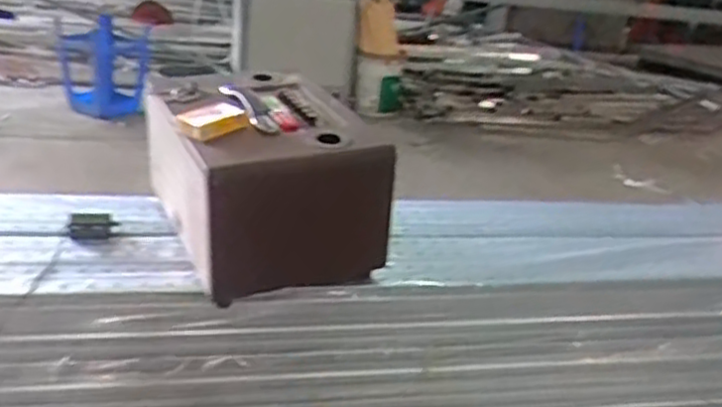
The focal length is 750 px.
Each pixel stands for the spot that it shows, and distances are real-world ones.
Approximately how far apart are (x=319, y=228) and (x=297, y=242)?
0.126 feet

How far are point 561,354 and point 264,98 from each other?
658 millimetres

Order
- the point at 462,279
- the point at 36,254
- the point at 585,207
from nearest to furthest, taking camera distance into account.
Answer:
the point at 36,254 < the point at 462,279 < the point at 585,207

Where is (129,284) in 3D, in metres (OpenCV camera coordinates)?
(-0.321, 0.112, 1.036)

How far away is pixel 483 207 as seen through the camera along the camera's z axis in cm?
145.4

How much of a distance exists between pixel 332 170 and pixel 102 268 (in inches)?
14.51

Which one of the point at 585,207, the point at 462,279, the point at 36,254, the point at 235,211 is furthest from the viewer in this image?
the point at 585,207

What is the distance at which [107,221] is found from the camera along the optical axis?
1.18 m

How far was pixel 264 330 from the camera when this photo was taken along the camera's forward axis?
111.1cm

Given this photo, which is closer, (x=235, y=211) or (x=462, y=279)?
(x=235, y=211)

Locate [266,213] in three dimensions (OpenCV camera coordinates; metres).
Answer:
(-0.128, 0.014, 1.011)

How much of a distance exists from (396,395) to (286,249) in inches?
13.33

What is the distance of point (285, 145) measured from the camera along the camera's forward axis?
102.0 cm

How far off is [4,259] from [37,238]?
0.170 ft

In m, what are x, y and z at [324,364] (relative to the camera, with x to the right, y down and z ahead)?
(-0.057, 0.252, 1.169)

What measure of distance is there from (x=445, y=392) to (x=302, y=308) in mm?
302

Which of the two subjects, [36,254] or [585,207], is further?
[585,207]

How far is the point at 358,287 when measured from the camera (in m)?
1.15

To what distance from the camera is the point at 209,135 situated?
1007 mm

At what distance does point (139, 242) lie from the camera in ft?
3.80

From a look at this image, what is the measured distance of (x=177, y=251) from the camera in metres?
1.13

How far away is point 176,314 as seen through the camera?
3.454 feet

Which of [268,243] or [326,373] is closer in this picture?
[268,243]
